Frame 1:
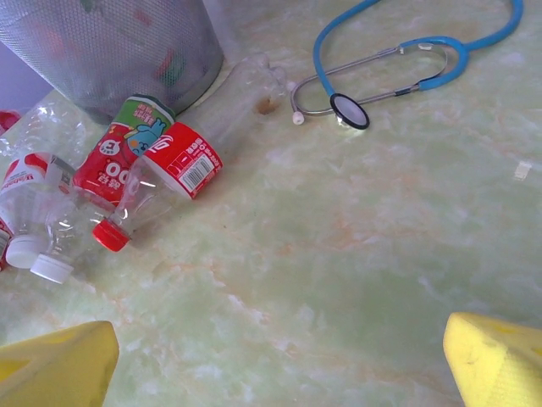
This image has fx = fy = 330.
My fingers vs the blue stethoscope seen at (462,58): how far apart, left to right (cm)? 18.5cm right
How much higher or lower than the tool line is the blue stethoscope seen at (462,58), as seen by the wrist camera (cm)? 6.7cm up
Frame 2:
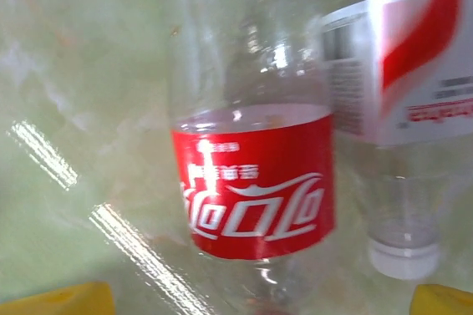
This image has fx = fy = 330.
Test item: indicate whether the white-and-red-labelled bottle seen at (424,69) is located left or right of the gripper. right
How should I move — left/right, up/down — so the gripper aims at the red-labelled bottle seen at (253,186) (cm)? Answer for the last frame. 0.3cm left, 1.8cm up
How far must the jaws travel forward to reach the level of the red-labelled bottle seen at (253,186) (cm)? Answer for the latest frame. about 2.3cm
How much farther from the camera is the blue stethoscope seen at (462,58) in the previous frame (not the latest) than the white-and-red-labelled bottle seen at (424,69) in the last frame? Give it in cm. 21.4cm
